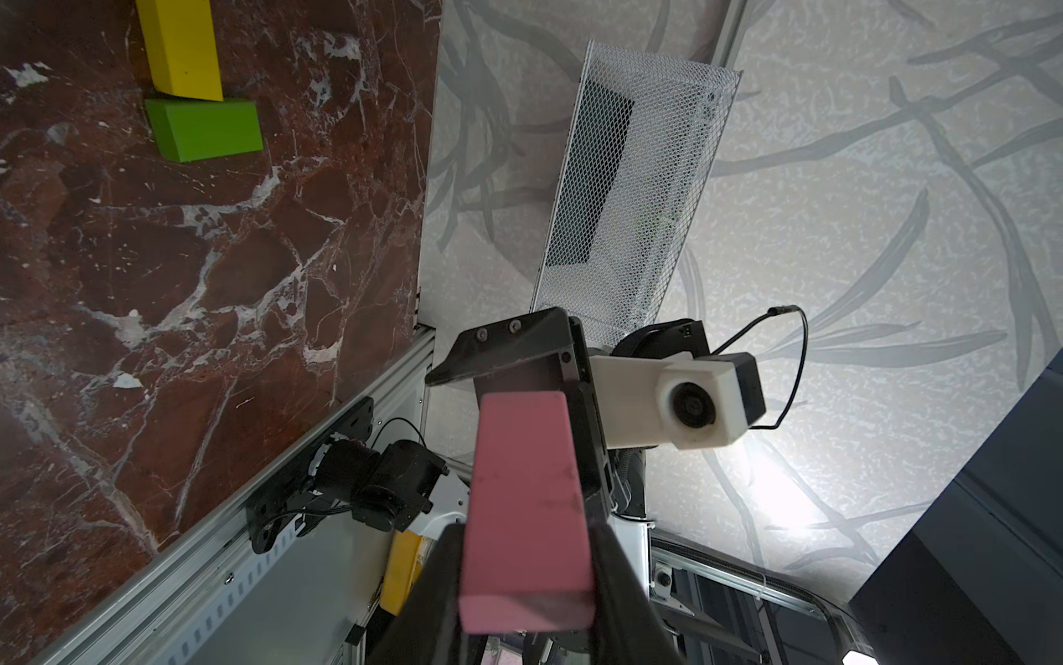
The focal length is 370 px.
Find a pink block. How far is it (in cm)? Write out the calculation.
Location: (526, 557)
Edges: (468, 514), (583, 509)
Size in pixels = √((583 − 468)² + (514 − 509)²) = 115 px
Real size ≈ 2.8 cm
Distance = focal length × real size ÷ size in pixels = 370 × 2.8 ÷ 115 = 9.0 cm
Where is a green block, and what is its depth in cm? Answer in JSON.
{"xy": [201, 130], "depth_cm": 23.3}
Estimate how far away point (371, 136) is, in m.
0.41
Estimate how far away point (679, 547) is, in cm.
80.0
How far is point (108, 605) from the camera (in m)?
0.27
